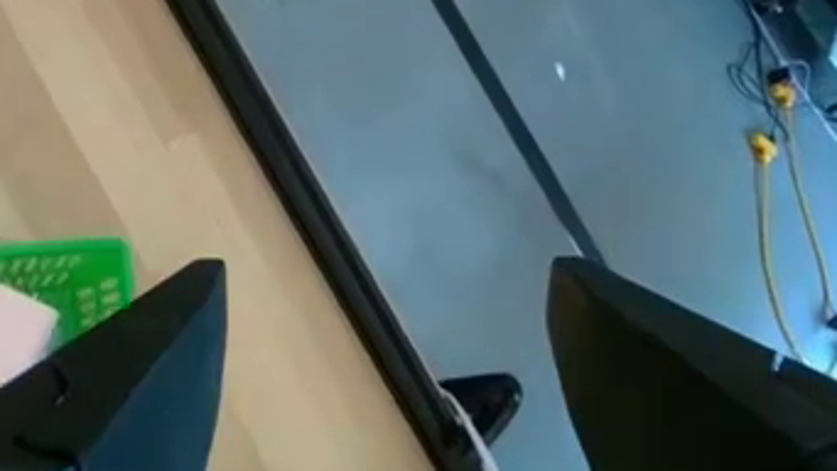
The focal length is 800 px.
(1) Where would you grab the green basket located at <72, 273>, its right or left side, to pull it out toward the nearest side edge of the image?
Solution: left
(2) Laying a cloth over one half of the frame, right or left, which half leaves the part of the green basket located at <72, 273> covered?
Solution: left
